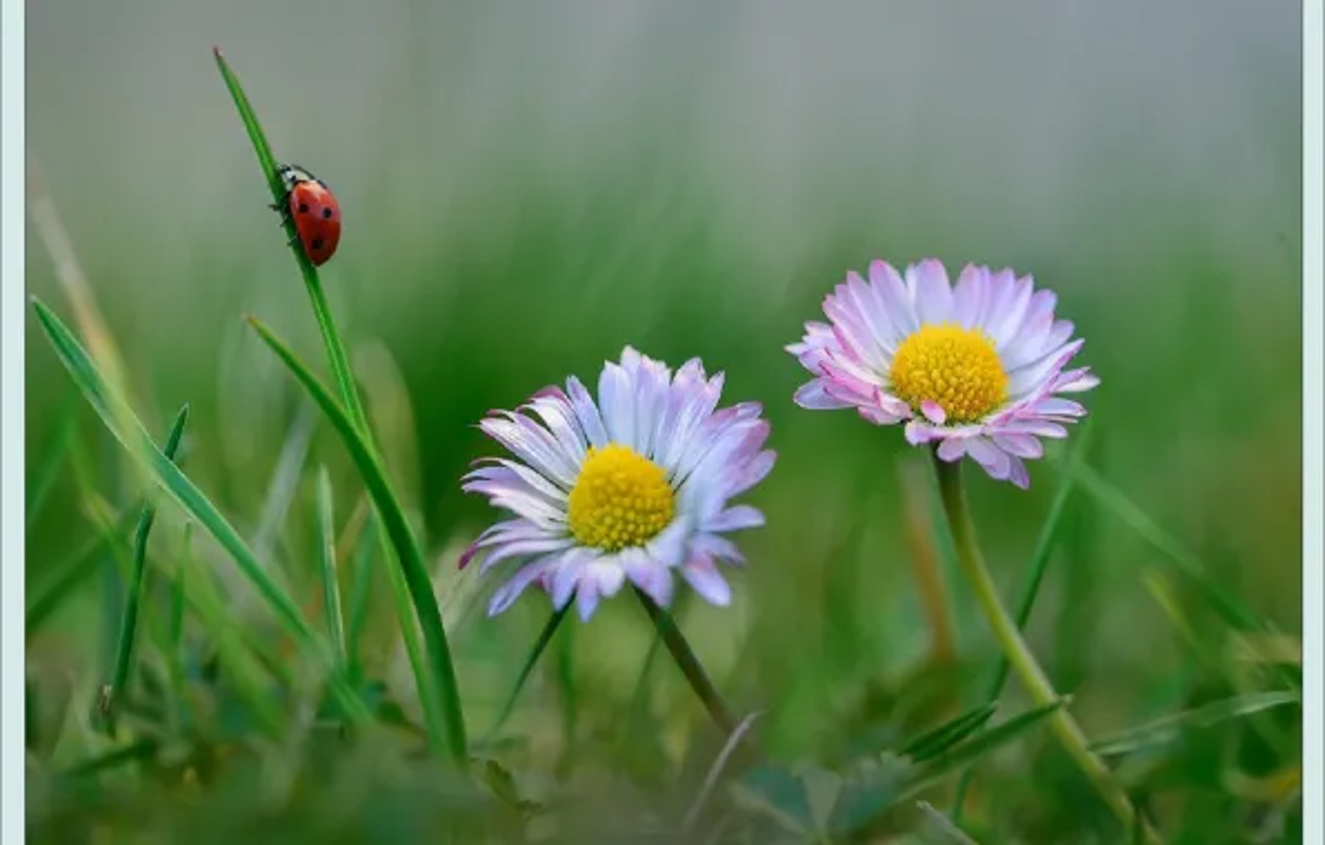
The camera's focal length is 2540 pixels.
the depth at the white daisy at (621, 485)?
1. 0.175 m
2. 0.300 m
1. 0.175 m

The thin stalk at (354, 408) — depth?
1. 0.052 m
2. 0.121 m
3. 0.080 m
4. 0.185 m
4. 0.185 m

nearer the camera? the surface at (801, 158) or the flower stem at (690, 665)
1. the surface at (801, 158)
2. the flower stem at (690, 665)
2. the flower stem at (690, 665)

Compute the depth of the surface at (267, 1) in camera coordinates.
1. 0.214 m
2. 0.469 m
1. 0.214 m

